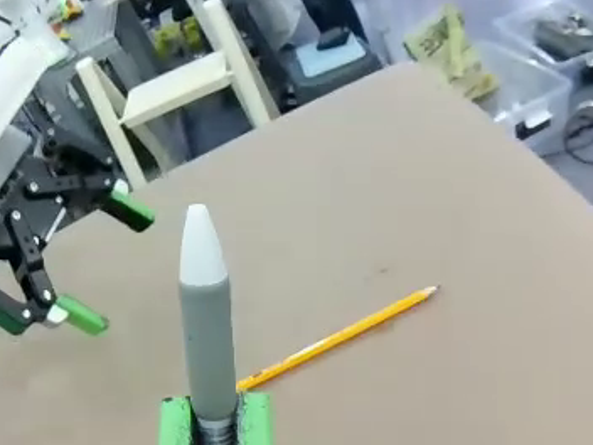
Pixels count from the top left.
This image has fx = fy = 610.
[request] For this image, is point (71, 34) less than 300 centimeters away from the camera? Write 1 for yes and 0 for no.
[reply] 1
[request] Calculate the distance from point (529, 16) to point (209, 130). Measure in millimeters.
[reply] approximately 1484 millimeters
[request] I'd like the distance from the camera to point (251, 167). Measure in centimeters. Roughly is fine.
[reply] approximately 65 centimeters
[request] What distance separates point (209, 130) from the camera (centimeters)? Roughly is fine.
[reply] approximately 274 centimeters
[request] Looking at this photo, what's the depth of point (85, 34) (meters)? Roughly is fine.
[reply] approximately 2.17 meters
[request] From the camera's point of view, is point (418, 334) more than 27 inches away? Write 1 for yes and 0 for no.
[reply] 0
